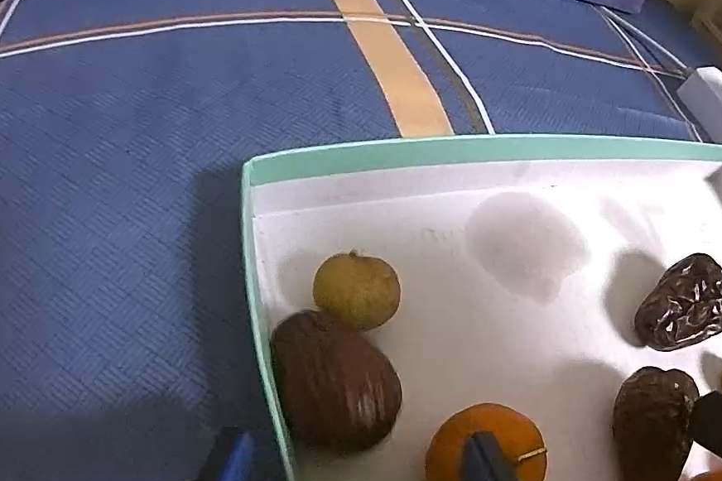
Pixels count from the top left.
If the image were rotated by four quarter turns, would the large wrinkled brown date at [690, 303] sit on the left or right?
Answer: Right.
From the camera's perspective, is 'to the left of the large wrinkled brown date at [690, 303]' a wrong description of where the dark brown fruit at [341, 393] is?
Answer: No.
